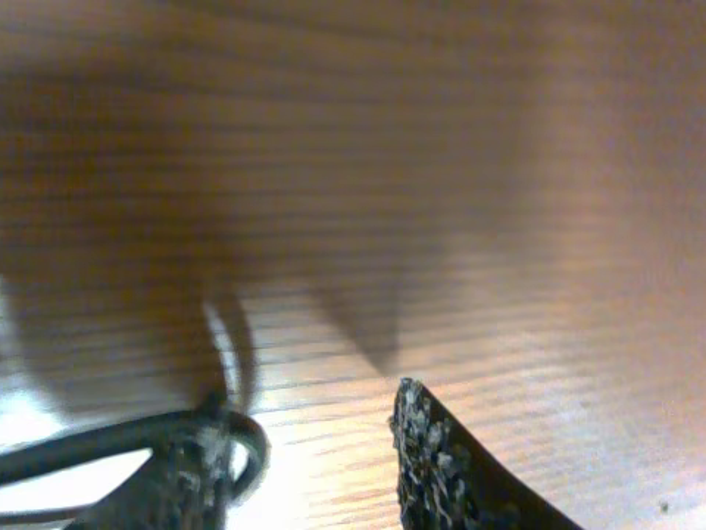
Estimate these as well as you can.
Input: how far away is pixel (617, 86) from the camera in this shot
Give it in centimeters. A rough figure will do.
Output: 11 cm
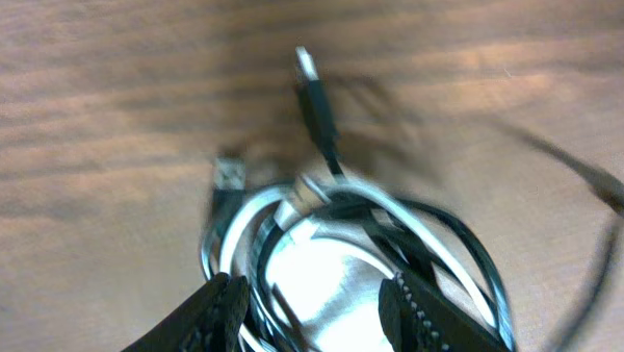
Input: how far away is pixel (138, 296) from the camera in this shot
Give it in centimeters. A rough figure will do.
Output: 17 cm
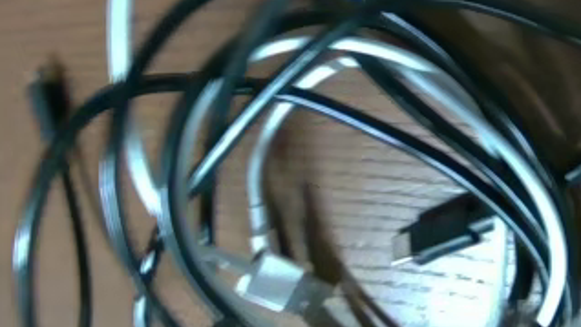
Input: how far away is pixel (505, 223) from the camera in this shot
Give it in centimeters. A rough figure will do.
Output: 13 cm
